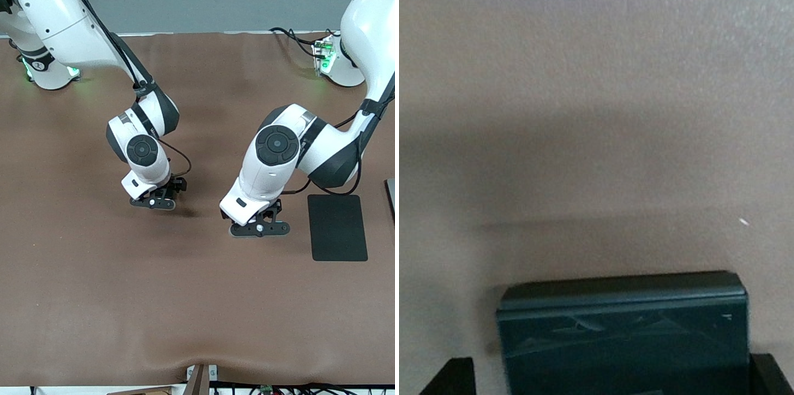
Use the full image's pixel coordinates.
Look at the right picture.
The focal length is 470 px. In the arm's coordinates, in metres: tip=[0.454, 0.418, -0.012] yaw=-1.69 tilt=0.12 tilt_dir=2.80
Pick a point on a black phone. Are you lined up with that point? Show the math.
Black phone: pixel (623, 367)
Spot straight below the gripper: (612, 364)
Offset right in the picture ≈ 0.006 m
Offset up in the picture ≈ 0.017 m
Picture right, in the arm's axes = (cos(yaw), sin(yaw)) = (cos(-1.69), sin(-1.69)) = (-0.119, -0.993)
Picture up, in the arm's axes = (-sin(yaw), cos(yaw)) = (0.993, -0.119)
Move = offset right × picture right + offset up × picture up = 0.006 × (-0.119, -0.993) + 0.017 × (0.993, -0.119) = (0.016, -0.008) m
New position = tip + move = (0.454, 0.418) + (0.016, -0.008) = (0.470, 0.410) m
Distance to move = √(0.016² + (-0.008)²) = 0.018 m
Lined up (within 0.02 m)? 0.018 < 0.02, so yes
